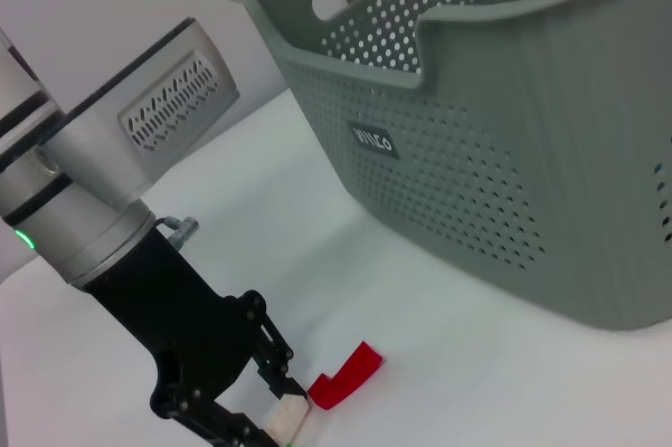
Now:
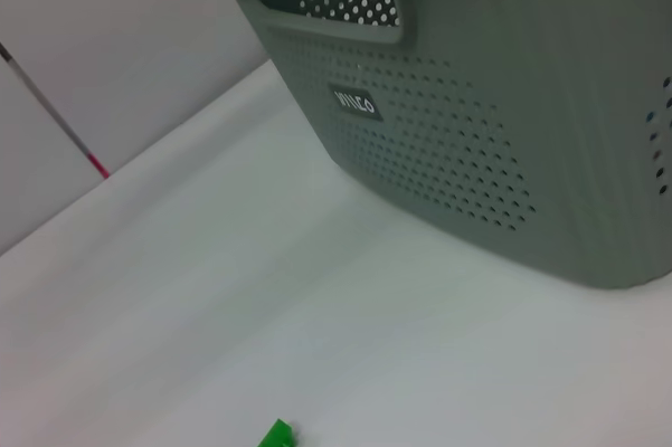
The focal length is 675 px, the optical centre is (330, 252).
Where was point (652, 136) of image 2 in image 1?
[659, 187]
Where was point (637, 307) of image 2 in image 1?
[641, 350]
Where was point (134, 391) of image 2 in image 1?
[146, 410]
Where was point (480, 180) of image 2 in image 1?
[491, 220]
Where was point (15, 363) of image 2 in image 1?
[28, 378]
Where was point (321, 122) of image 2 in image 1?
[338, 155]
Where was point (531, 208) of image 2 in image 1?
[541, 249]
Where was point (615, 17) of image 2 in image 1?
[626, 75]
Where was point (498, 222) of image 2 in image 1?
[507, 261]
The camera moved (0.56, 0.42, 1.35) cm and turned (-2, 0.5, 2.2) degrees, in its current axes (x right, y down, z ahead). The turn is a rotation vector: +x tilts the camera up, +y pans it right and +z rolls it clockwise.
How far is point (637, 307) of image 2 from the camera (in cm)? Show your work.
Same point in image 1: (641, 350)
Lens distortion: small
Corrected for the turn = (641, 350) rotated by (2, -0.5, -2.2) degrees = (636, 314)
Disparity in y = 314 - 307 = 7 px, too small to triangulate
Estimated depth ≈ 34.5 cm
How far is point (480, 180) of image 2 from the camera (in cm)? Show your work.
Same point in image 1: (491, 220)
Lens distortion: small
Corrected for the turn = (491, 220) rotated by (2, -0.5, -2.2) degrees = (483, 190)
Disparity in y = 190 - 180 = 10 px
Pixels from centre = 190 - 252 = -62 px
Depth = (focal length · move down - pixels from centre · move ahead) / disparity = (675 · 0.42 - (-62) · 1.35) / 10 = (283.5 - (-83.7)) / 10 = 367.2 / 10 = 36.7 cm
